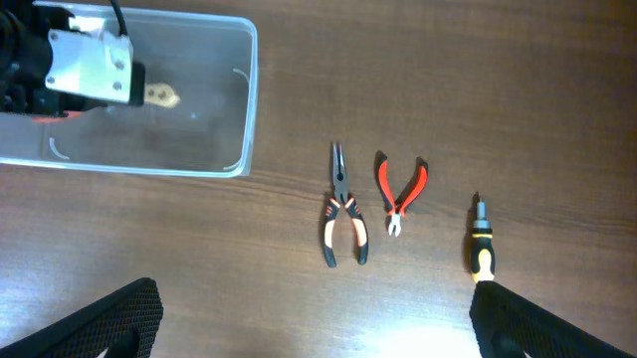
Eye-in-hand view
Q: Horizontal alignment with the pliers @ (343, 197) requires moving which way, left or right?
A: right
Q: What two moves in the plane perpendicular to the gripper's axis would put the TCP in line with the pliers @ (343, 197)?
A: 0.036 meters to the right, then 0.137 meters down
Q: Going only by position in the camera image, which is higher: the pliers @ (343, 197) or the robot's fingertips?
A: The pliers @ (343, 197)
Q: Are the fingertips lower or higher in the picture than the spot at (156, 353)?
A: Higher
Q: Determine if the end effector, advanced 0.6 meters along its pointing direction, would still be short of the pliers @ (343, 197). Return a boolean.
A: False
